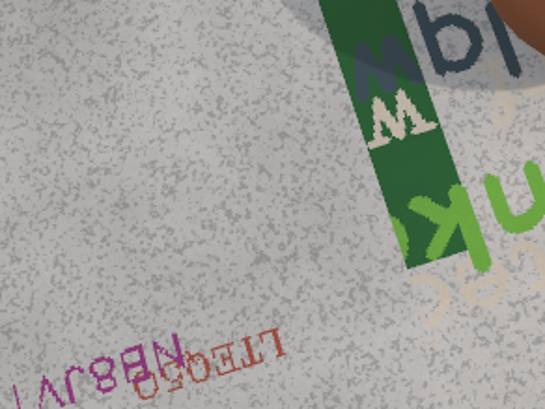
**Question:** Range to point (96, 28)? Give it in cm.
**Answer:** Depth: 23.7 centimetres.

**Question:** Range to point (383, 154)? Give it in cm.
**Answer:** Depth: 21.2 centimetres.

**Question:** Range to point (381, 116)? Give it in cm.
**Answer:** Depth: 21.5 centimetres.

**Question:** Range to point (2, 284)? Give it in cm.
**Answer:** Depth: 22.0 centimetres.

**Question:** Range to point (277, 215)? Give it in cm.
**Answer:** Depth: 21.2 centimetres.

**Question:** Range to point (400, 342)? Give it in cm.
**Answer:** Depth: 19.6 centimetres.

